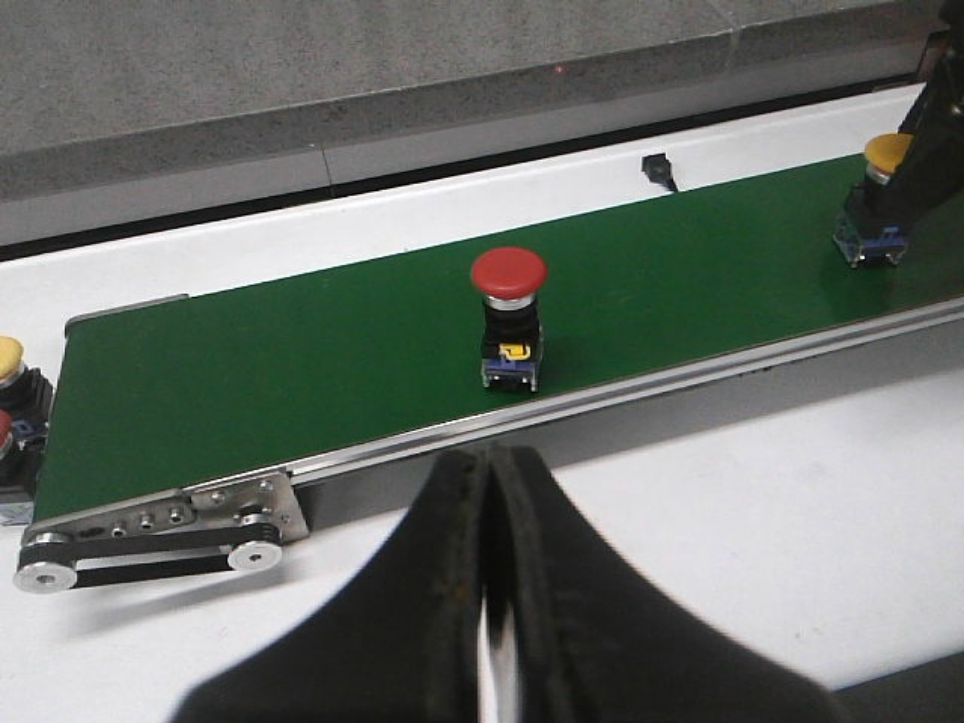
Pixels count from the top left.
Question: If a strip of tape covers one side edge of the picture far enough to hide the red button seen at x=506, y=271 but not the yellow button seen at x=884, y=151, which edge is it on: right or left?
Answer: left

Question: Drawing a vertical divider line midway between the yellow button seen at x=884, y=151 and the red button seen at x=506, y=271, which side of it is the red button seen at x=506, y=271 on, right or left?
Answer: left

